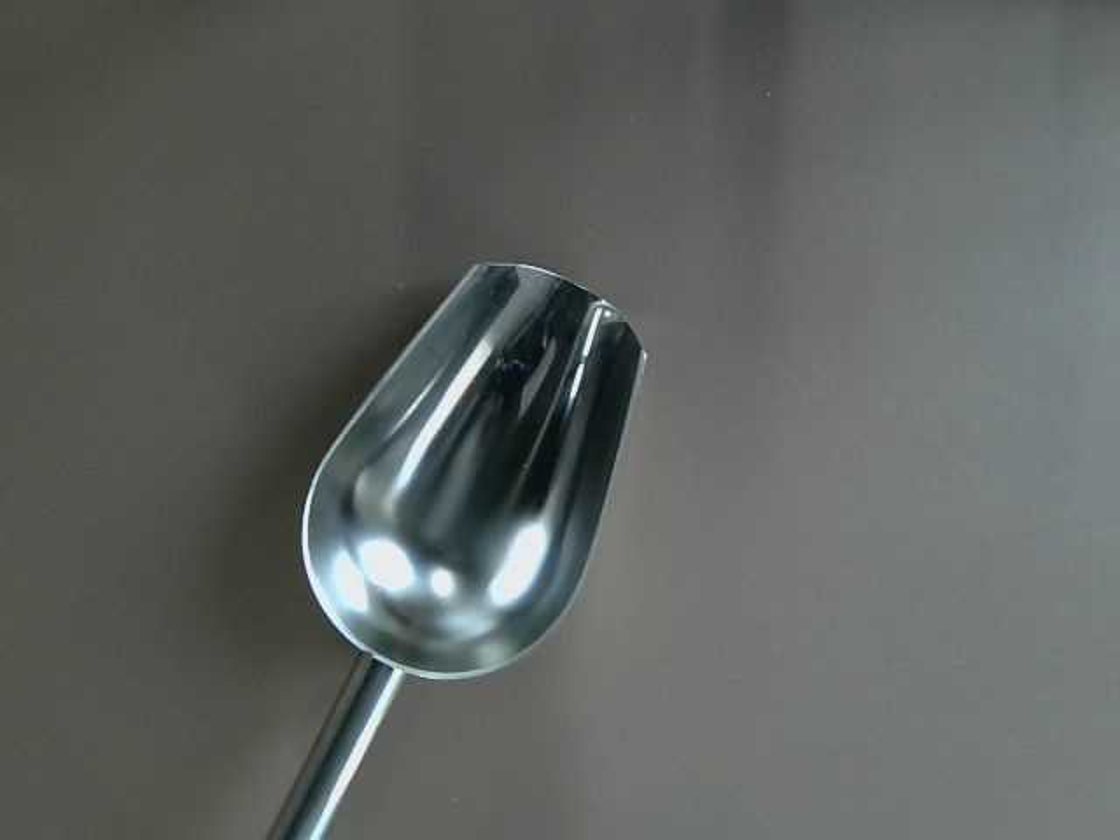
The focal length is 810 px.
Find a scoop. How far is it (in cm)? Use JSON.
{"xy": [457, 497], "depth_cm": 28.2}
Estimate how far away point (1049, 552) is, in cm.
30.1
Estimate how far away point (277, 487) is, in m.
0.319
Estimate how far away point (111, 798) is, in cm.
33.2
